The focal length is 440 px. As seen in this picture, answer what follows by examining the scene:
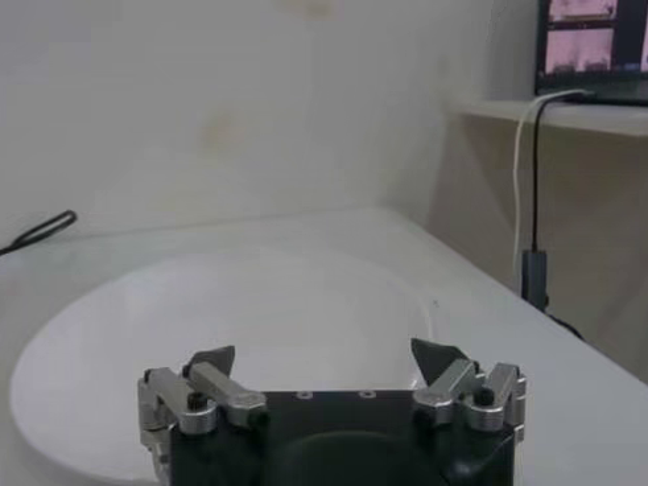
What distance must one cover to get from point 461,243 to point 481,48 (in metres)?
0.331

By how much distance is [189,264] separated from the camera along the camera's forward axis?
0.466 meters

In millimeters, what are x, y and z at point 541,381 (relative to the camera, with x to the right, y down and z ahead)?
(152, 97, 308)

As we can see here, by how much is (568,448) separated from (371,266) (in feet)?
0.758

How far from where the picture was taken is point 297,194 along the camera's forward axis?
71.0 cm

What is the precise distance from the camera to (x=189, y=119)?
635 millimetres

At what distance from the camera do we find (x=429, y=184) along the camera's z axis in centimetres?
76.2

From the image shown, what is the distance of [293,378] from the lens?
0.313 meters

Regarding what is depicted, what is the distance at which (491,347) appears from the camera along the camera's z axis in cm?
34.8

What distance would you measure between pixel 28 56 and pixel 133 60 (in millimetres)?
136

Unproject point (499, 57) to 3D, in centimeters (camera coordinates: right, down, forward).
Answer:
(28.4, -30.0, 72.0)

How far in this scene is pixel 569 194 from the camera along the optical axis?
0.815 meters

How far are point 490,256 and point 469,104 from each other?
0.291m

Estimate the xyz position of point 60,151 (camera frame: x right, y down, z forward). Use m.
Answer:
(-0.380, -0.132, 0.607)

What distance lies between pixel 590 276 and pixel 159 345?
0.862 m

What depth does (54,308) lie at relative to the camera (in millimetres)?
440

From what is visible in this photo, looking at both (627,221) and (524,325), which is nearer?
(524,325)

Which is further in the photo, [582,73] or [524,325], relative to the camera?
[582,73]

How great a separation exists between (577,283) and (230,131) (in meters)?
0.737

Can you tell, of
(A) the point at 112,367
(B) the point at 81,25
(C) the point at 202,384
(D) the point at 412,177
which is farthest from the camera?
(D) the point at 412,177

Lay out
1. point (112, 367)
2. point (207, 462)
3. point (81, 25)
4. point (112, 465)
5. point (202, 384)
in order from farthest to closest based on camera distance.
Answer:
1. point (81, 25)
2. point (112, 367)
3. point (112, 465)
4. point (202, 384)
5. point (207, 462)

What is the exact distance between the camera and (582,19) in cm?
62.8

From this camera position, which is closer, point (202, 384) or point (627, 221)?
point (202, 384)
